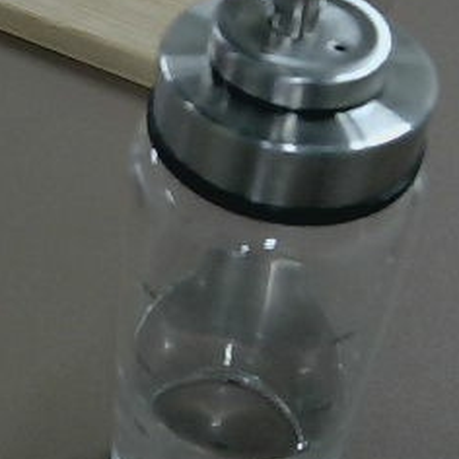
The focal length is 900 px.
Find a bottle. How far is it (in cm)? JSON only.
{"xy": [281, 141], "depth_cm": 14.9}
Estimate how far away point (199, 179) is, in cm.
15.8
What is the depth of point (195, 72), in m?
0.16
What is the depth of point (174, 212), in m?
0.17
